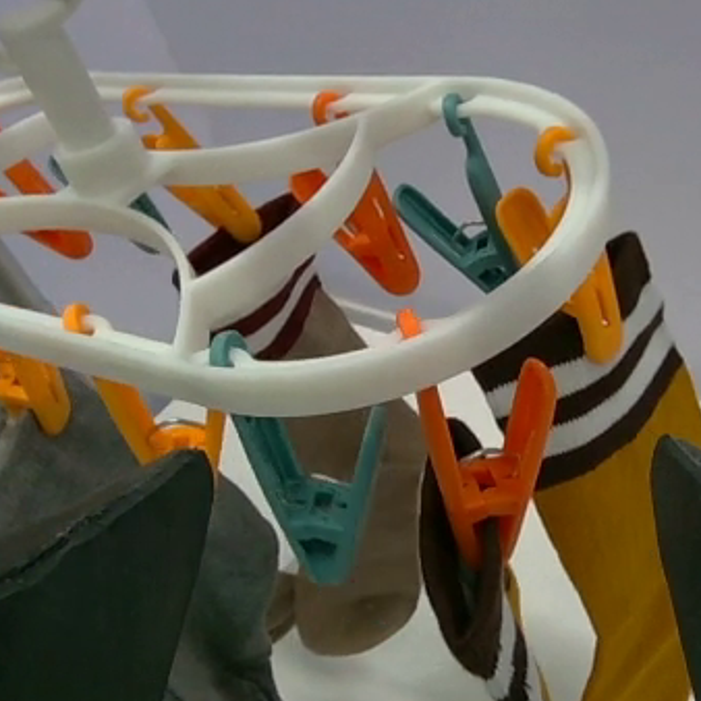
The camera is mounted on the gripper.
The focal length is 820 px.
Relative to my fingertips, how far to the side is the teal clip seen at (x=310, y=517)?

1.2 inches to the left

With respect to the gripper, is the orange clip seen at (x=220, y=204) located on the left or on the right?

Left

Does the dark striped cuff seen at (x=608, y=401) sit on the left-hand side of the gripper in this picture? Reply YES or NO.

NO

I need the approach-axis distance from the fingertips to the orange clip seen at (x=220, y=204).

4.3 inches

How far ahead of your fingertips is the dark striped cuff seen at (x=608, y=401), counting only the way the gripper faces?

2.0 inches

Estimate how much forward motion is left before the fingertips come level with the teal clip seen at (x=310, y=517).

0.7 inches

